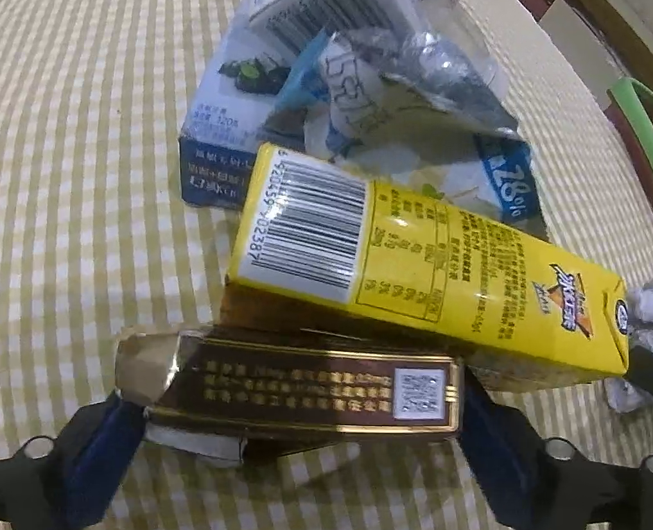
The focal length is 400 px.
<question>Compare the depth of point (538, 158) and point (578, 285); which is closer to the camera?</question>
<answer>point (578, 285)</answer>
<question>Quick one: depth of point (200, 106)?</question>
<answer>11.1 cm</answer>
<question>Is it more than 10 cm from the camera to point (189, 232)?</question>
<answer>yes</answer>
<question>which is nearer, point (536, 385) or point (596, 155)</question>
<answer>point (536, 385)</answer>
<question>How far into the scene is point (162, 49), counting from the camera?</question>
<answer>16.0 cm</answer>
